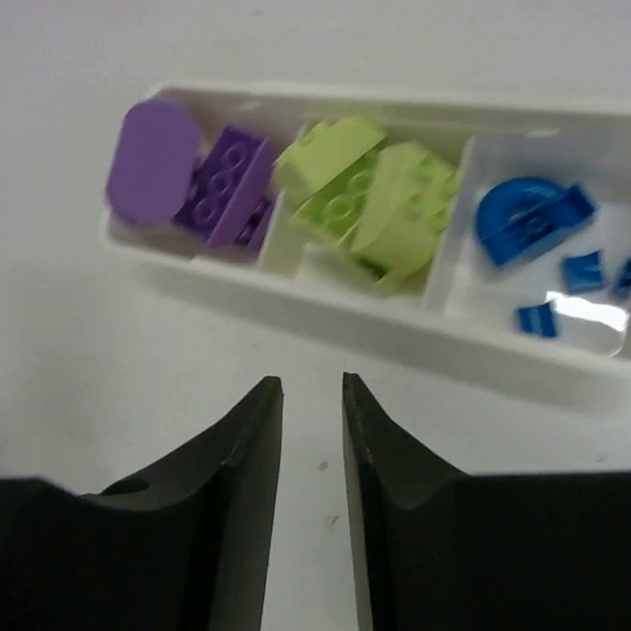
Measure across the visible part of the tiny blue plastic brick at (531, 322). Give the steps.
Real size ~ 1.6 cm
Endpoints: (518, 325), (555, 319)
Size in the image = sqrt((555 - 518)**2 + (325 - 319)**2) = 37 px
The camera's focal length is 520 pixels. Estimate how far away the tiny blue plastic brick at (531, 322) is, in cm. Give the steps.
Distance = focal length * real size / size in the image = 520 * 1.6 / 37 = 22.5 cm
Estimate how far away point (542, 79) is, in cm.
26.1
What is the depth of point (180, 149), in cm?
26.5
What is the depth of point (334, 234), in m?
0.240
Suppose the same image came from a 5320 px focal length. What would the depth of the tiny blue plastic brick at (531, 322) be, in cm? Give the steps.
Distance = focal length * real size / size in the image = 5320 * 1.6 / 37 = 230.1 cm
